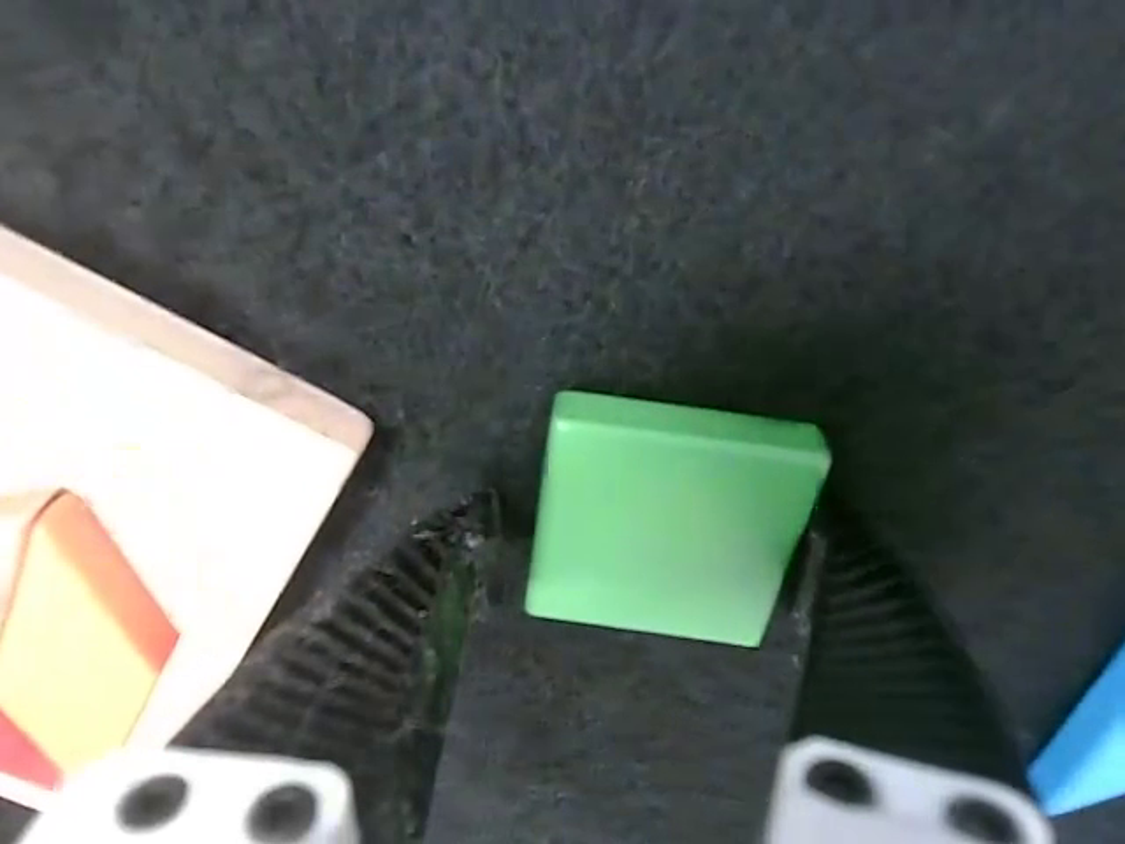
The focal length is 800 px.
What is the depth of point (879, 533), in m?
0.116
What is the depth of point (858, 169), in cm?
8.8
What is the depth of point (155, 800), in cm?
7.6
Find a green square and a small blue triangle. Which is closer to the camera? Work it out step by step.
Green square: at (674, 509), depth ≈ 10.5 cm
Small blue triangle: at (1080, 769), depth ≈ 12.7 cm
Depths: 10.5 < 12.7
Answer: green square
